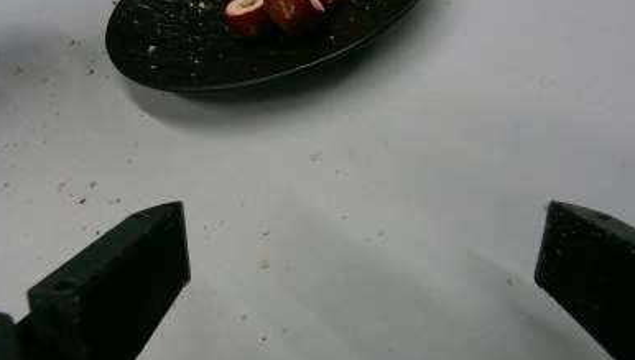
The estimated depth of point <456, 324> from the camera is 106 mm.
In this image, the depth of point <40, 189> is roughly 188 mm.
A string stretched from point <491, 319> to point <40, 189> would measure 215 mm.
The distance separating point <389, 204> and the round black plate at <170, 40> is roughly 171 mm.
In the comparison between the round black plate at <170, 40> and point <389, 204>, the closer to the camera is point <389, 204>.
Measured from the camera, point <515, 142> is 137 mm away.
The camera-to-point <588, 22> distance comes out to 165 mm.
